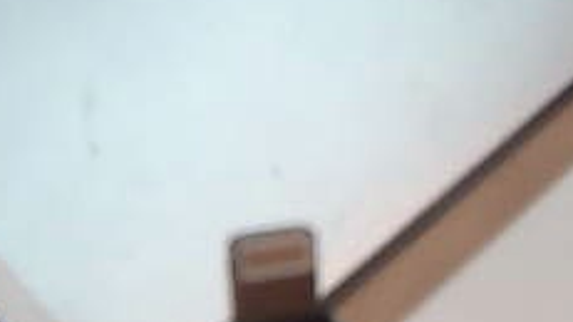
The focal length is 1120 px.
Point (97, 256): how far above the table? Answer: Its height is 0.8 in.
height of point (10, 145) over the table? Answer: Its height is 0.8 in.
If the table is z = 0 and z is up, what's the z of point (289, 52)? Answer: Its height is 0.7 in.
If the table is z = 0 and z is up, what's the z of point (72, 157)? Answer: Its height is 0.8 in.
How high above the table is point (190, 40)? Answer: Its height is 0.8 in.
